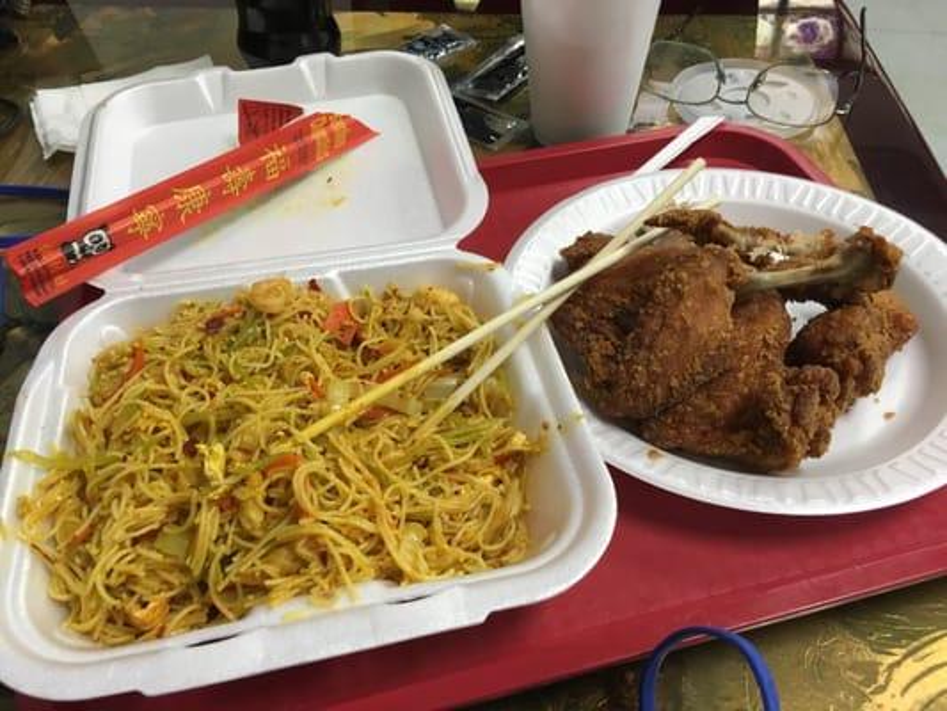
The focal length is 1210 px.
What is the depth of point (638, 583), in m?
0.46
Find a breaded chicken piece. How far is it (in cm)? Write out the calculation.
Pixel: (754, 400)
Edge pixels: (686, 452), (814, 367)
Apparent span = √((814 − 686)² + (452 − 367)²) = 154 px
Actual span ≈ 6.2 cm
Distance from the camera = focal length × actual span ÷ apparent span = 1210 × 6.2 ÷ 154 = 48.7 cm
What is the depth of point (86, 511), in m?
0.46
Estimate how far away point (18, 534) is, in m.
0.44
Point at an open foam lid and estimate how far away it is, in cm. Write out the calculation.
Pixel: (311, 208)
Edge pixels: (73, 180), (471, 159)
Apparent span = √((471 − 73)² + (180 − 159)²) = 399 px
Actual span ≈ 20.1 cm
Distance from the camera = focal length × actual span ÷ apparent span = 1210 × 20.1 ÷ 399 = 61.0 cm
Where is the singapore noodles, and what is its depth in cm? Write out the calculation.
Pixel: (263, 489)
Edge pixels: (22, 525), (512, 407)
Apparent span = √((512 − 22)² + (525 − 407)²) = 504 px
Actual span ≈ 19.2 cm
Distance from the camera = focal length × actual span ÷ apparent span = 1210 × 19.2 ÷ 504 = 46.1 cm
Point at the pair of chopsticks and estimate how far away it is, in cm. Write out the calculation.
Pixel: (512, 315)
Edge pixels: (306, 439), (704, 166)
Apparent span = √((704 − 306)² + (439 − 166)²) = 483 px
Actual span ≈ 20.3 cm
Distance from the camera = focal length × actual span ÷ apparent span = 1210 × 20.3 ÷ 483 = 50.9 cm
